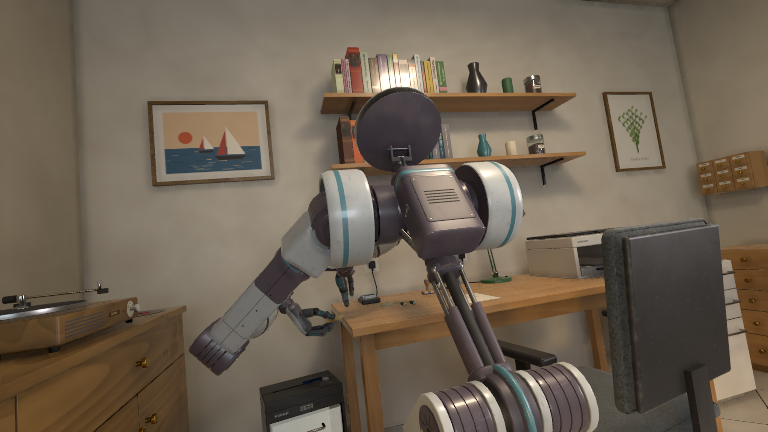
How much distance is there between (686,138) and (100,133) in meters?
3.68

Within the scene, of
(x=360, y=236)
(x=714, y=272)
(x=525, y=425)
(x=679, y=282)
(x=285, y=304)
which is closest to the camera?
(x=525, y=425)

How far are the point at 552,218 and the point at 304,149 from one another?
1571mm

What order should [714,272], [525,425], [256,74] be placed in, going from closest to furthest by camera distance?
[525,425], [714,272], [256,74]

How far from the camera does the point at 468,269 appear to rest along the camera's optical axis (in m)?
2.07

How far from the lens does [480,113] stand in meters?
2.21

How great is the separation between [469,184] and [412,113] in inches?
9.47

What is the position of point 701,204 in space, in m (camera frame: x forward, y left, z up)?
(2.581, -2.291, 0.083)

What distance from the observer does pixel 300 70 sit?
1.96m

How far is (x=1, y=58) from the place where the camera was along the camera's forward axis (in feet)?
4.08

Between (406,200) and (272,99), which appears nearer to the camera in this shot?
(406,200)

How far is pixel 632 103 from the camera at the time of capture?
8.244 ft

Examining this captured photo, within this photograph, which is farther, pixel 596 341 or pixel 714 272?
pixel 596 341

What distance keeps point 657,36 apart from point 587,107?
0.92 metres

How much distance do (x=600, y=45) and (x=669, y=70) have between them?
0.62 metres

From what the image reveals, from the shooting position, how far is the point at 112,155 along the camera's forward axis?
1692mm

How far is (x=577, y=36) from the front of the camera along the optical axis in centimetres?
247.6

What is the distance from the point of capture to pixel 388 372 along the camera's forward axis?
1.89 metres

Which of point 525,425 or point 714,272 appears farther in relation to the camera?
point 714,272

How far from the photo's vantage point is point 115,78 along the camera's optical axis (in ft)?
5.69

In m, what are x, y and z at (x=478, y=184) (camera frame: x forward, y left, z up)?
(0.880, -0.233, 0.078)

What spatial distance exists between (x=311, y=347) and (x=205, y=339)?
38.37 inches

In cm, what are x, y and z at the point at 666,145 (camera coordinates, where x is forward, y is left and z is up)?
(256.3, -202.4, 50.5)
